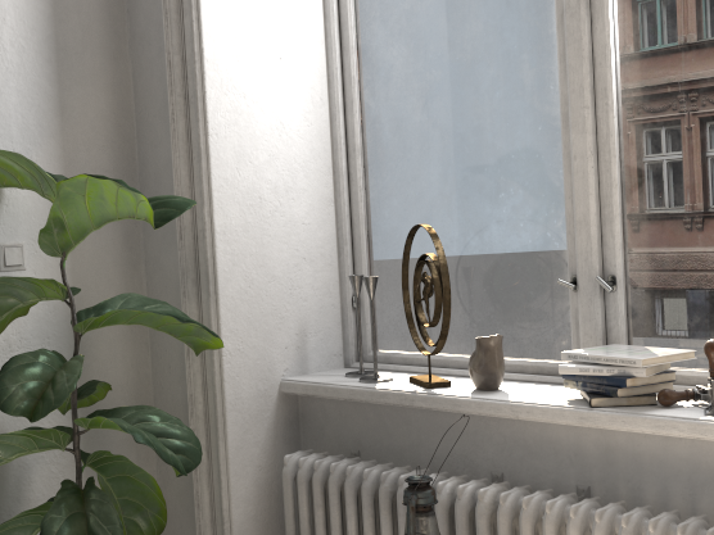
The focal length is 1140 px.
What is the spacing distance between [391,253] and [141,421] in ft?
3.10

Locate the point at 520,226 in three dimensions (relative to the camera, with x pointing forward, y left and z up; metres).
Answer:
(3.01, -0.43, 0.11)

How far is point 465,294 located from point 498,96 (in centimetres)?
55

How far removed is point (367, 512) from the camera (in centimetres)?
289

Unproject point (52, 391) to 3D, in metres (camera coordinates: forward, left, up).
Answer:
(2.57, 0.70, -0.29)

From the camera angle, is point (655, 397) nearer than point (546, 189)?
Yes

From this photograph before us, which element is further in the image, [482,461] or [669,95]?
[482,461]

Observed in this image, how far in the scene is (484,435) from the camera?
2835 mm

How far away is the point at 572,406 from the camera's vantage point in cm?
257

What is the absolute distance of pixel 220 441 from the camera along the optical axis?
316cm

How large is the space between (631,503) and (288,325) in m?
1.17

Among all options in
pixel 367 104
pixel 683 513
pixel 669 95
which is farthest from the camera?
pixel 367 104

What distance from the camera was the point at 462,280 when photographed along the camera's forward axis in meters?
3.17

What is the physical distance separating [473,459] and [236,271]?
85 cm

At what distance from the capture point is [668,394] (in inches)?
97.3

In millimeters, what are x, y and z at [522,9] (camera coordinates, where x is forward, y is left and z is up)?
(2959, -423, 664)

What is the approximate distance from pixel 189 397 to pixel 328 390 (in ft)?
1.31

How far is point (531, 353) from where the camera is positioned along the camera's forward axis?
3014mm

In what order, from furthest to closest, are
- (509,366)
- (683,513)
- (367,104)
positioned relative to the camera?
1. (367,104)
2. (509,366)
3. (683,513)

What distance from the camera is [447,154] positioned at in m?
3.18

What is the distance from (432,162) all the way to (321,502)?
3.25 feet

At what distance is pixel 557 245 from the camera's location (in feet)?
9.61

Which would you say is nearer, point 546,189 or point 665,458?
point 665,458
